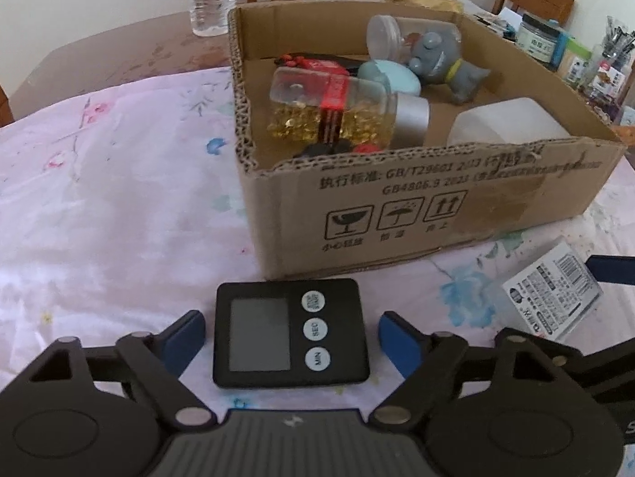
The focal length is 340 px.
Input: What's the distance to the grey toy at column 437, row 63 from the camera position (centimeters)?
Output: Roughly 23.3 cm.
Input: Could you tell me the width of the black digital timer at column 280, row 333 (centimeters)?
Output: Roughly 6.7 cm.
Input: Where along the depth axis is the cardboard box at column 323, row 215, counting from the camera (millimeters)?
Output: Roughly 130 mm.
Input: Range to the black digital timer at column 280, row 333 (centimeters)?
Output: Roughly 14.5 cm.
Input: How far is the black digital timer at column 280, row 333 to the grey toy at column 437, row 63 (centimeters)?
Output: Roughly 23.9 cm.
